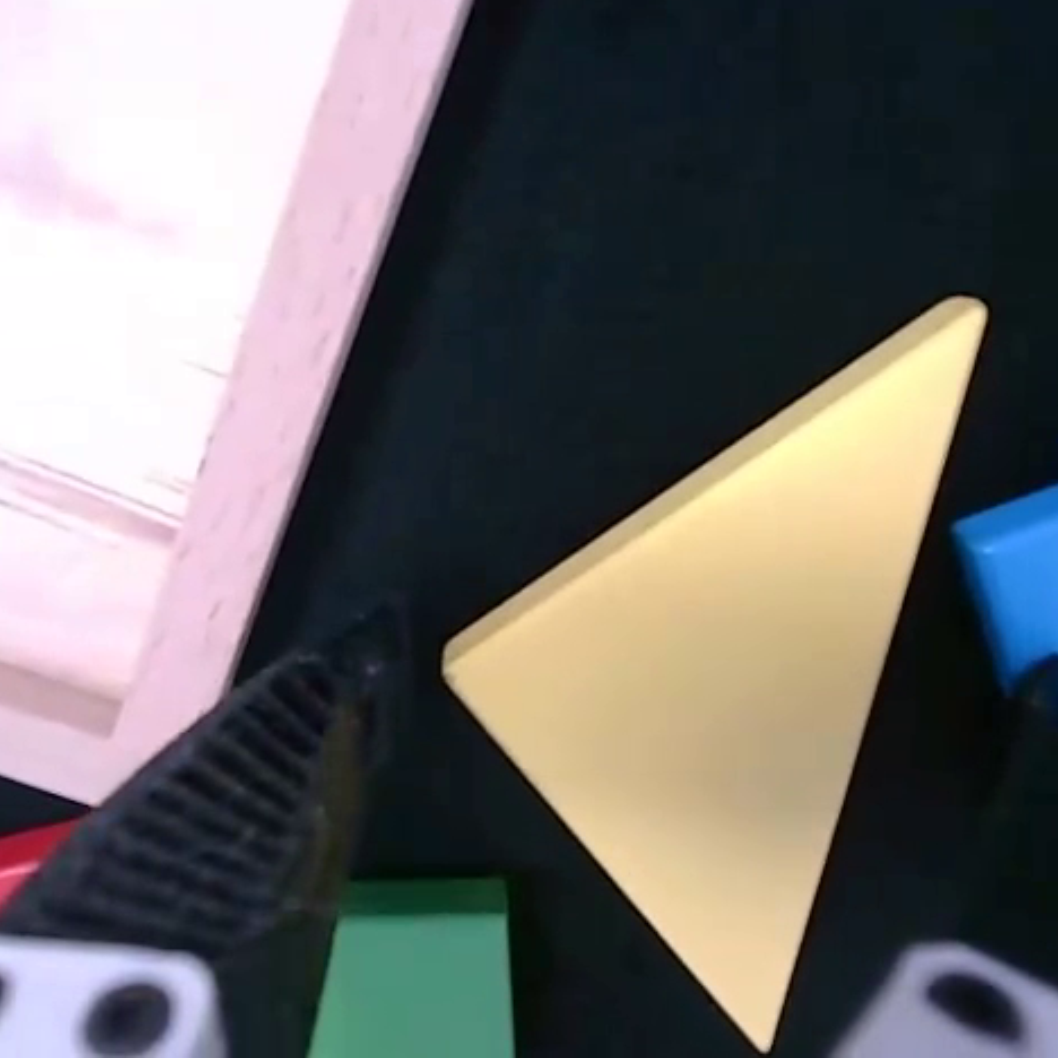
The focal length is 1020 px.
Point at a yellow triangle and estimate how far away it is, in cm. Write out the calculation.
Pixel: (735, 654)
Edges: (541, 578), (877, 677)
Apparent size = sqrt((877 - 541)**2 + (677 - 578)**2) = 350 px
True size ~ 4.1 cm
Distance from the camera = focal length * true size / apparent size = 1020 * 4.1 / 350 = 11.9 cm
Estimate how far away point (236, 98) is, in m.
0.10
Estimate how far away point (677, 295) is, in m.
0.11
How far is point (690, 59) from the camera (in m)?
0.10
